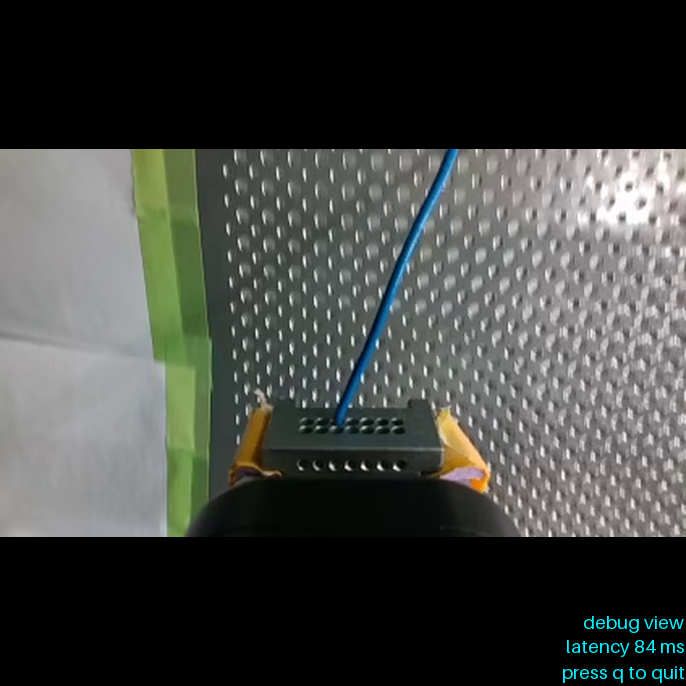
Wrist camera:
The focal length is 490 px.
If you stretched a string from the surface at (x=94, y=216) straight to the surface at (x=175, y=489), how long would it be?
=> ~25.2 centimeters
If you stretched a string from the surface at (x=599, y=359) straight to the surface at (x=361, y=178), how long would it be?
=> ~22.4 centimeters
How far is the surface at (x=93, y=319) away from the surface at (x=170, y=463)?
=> ~14.6 centimeters
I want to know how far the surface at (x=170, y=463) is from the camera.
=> ~45.5 centimeters
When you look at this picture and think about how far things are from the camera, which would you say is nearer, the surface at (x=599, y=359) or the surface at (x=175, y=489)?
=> the surface at (x=599, y=359)
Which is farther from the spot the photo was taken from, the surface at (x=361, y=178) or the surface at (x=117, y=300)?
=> the surface at (x=117, y=300)
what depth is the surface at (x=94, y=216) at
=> ~38.6 centimeters
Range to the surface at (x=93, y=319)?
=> ~41.7 centimeters
